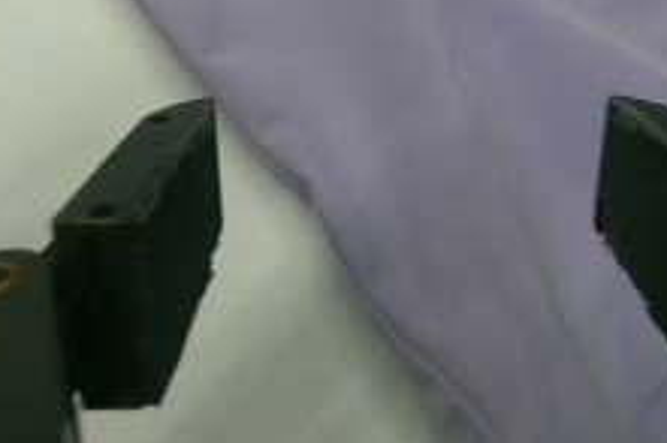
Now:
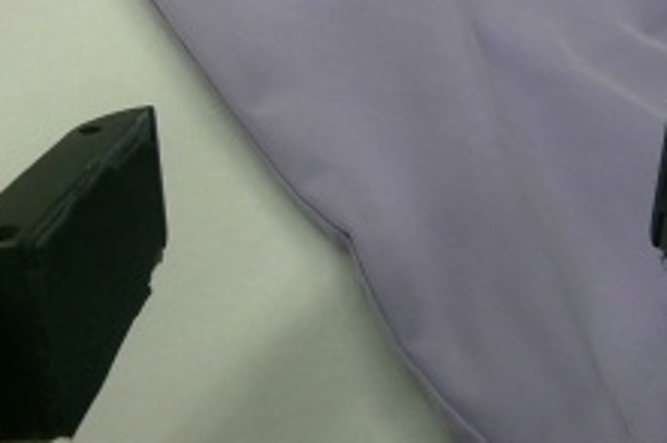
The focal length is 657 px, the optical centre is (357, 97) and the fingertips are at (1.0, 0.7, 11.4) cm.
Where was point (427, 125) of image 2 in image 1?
[386, 69]
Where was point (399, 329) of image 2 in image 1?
[359, 273]
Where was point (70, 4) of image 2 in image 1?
out of view
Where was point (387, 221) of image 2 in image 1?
[347, 169]
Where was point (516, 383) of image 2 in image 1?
[475, 321]
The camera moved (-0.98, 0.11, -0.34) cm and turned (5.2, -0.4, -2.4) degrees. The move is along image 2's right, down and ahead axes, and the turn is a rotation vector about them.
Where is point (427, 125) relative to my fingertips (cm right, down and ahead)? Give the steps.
Match in image 1: (386, 69)
Lens distortion: small
Corrected for the turn = (386, 69) rotated by (-5.2, 0.4, 2.4) degrees = (391, 130)
Shift in x = 391 - 427 = -36 px
Pixels from centre = 391 - 357 = 34 px
Depth = (focal length × move right - pixels from centre × move ahead) / shift = (657 × (-0.98) - 34 × (-0.34)) / (-36) = (-643.86 - (-11.56)) / (-36) = -632.3 / (-36) = 17.6 cm
Right of the camera = (x - centre x) × depth / focal length = (427 - 357) × 17.6 / 657 = 1.9 cm
Down from the camera = (y - centre y) × depth / focal length = (125 - 97) × 17.6 / 657 = 0.8 cm
From the fingertips = (right, down, depth) - fingertips = (1.9, 0.8, 17.6) - (1.0, 0.7, 11.4) = (0.9, 0.1, 6.2) cm
If I closed now, would that point be between the fingertips? no
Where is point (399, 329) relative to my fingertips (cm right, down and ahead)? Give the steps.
Match in image 1: (359, 273)
Lens distortion: small
Corrected for the turn = (359, 273) rotated by (-5.2, 0.4, 2.4) degrees = (355, 339)
Shift in x = 355 - 399 = -44 px
Pixels from centre = 355 - 357 = -2 px
Depth = (focal length × move right - pixels from centre × move ahead) / shift = (657 × (-0.98) - (-2) × (-0.34)) / (-44) = (-643.86 - 0.68) / (-44) = -644.54 / (-44) = 14.6 cm
Right of the camera = (x - centre x) × depth / focal length = (399 - 357) × 14.6 / 657 = 0.9 cm
Down from the camera = (y - centre y) × depth / focal length = (329 - 97) × 14.6 / 657 = 5.2 cm
From the fingertips = (right, down, depth) - fingertips = (0.9, 5.2, 14.6) - (1.0, 0.7, 11.4) = (-0.1, 4.5, 3.2) cm
If I closed now, would that point be between the fingertips? no
